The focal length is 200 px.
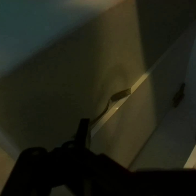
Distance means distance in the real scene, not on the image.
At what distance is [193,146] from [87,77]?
2.119 feet

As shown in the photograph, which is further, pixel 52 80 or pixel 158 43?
pixel 158 43

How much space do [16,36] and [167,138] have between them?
72.9cm

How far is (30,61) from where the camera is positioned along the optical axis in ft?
0.757

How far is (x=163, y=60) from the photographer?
54.8 centimetres

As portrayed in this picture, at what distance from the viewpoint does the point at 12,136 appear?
258mm

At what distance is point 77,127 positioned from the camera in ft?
1.199

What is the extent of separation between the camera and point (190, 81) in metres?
0.840

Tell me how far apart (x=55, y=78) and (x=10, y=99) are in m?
0.066

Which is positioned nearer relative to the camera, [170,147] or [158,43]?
[158,43]

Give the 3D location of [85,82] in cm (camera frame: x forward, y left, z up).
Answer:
(32.8, 2.0, 2.6)

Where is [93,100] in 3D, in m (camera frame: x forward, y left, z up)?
(0.373, 0.007, -0.005)

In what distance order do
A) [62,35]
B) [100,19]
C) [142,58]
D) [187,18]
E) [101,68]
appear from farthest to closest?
[187,18] > [142,58] > [101,68] > [100,19] > [62,35]

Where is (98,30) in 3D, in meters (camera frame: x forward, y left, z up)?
(0.297, 0.000, 0.100)

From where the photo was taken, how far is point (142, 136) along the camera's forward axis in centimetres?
72.6

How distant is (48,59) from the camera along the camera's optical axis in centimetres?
24.9

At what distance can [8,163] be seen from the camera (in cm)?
84.8

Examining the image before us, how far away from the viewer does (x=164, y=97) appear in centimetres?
73.4

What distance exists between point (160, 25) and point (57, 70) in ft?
0.996

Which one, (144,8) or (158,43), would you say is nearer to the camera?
(144,8)

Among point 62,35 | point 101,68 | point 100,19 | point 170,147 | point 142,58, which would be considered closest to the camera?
point 62,35

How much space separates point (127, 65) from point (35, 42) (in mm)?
221

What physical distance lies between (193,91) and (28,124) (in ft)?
2.588
